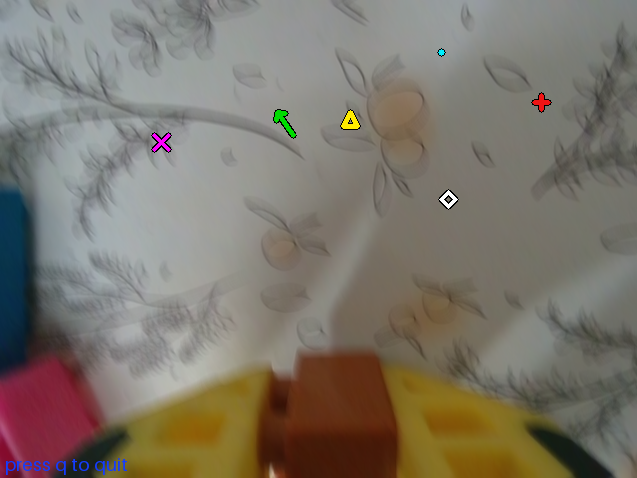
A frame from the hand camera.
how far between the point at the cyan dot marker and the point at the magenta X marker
2.7 inches
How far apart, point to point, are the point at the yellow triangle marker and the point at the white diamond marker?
1.1 inches
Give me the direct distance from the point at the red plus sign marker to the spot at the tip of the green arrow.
2.3 inches
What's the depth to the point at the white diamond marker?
3.5 inches
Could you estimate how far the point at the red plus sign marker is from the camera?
3.3 inches
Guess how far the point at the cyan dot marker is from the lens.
3.3 inches
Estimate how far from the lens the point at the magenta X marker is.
3.8 inches
